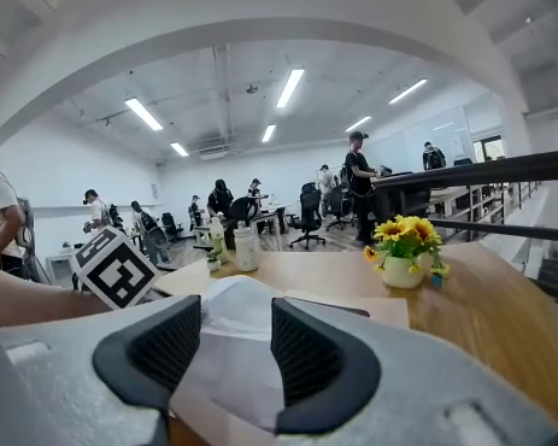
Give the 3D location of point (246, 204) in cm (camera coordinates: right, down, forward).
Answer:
(-21.8, -12.7, 121.9)

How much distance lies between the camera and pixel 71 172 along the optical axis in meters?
1.87

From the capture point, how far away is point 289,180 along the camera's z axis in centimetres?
573.0

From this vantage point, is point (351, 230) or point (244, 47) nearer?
point (244, 47)

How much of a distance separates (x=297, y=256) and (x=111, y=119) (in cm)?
444.0

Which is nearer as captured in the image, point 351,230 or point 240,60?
point 240,60

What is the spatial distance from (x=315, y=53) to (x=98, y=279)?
13.876 feet

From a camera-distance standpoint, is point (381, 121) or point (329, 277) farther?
point (381, 121)

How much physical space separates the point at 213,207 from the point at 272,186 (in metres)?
2.92

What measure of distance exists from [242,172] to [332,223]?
300.9cm

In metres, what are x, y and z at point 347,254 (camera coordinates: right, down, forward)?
(0.271, 0.125, 0.721)

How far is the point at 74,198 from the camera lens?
6.411 feet

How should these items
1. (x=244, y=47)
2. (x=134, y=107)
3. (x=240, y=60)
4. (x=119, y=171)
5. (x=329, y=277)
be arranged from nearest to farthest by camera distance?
1. (x=329, y=277)
2. (x=134, y=107)
3. (x=244, y=47)
4. (x=240, y=60)
5. (x=119, y=171)

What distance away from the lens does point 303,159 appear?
5774 mm

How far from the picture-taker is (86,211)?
225.2cm

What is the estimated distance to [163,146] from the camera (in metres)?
4.52

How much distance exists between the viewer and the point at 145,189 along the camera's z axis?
4.42 m

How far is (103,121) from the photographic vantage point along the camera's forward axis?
2.15 meters

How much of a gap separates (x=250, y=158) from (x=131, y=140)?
3.50 metres

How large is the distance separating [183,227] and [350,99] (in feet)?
20.85

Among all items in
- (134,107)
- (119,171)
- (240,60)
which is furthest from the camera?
(119,171)

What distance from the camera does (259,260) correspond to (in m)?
0.80

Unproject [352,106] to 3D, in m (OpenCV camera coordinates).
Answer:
(2.386, -3.456, 4.972)
